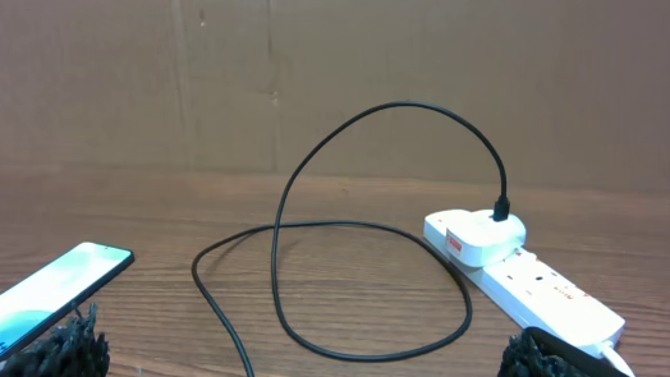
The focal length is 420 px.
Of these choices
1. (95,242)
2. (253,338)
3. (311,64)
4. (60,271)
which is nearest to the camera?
(253,338)

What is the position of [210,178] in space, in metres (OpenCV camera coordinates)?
(-0.194, -0.016, 0.635)

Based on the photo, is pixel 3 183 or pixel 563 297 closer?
pixel 563 297

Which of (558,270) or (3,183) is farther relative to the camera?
(3,183)

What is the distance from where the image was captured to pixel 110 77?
24.66 inches

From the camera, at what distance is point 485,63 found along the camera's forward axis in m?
0.56

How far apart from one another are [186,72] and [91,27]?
0.513ft

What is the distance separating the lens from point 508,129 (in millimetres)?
587

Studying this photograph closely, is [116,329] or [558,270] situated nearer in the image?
[116,329]

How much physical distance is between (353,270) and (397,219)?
120mm

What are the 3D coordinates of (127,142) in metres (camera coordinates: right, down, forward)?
(-0.342, -0.076, 0.665)

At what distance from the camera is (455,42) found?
0.55m

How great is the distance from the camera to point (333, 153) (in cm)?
63.1

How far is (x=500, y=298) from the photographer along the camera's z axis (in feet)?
1.21

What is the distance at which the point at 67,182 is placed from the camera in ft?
2.04

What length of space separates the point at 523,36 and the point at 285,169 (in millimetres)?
373

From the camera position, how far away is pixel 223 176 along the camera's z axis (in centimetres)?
64.0

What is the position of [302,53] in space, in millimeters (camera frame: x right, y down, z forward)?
(-46, -189, 581)

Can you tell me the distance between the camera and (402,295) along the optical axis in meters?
0.39

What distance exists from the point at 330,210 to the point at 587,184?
371mm

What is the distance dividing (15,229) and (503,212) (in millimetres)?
562

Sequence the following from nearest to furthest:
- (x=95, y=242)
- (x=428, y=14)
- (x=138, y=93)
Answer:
(x=95, y=242), (x=428, y=14), (x=138, y=93)

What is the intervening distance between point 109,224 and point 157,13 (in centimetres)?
30.6
